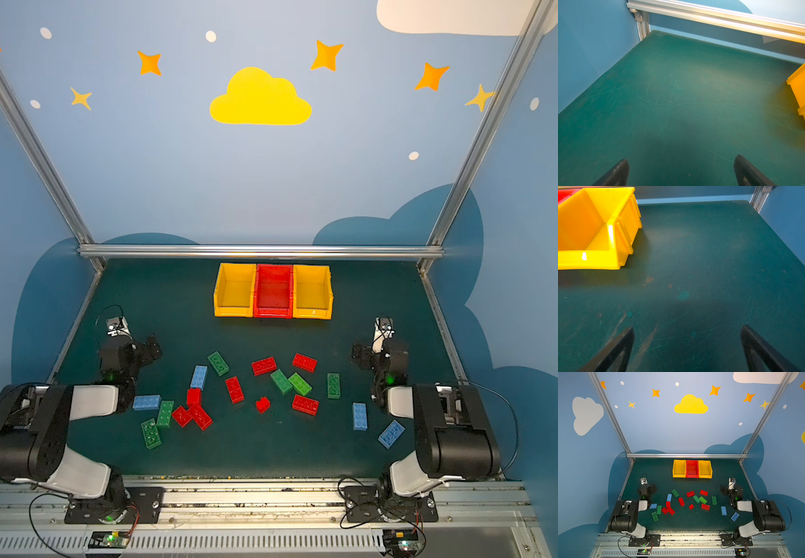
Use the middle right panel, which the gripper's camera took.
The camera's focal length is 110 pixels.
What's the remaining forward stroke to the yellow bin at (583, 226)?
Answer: 18.2 centimetres more.
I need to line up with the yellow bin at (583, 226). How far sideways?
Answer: That's 20.6 centimetres to the left.
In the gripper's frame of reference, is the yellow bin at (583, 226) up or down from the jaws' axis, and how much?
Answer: 6.3 centimetres up in the tool frame.
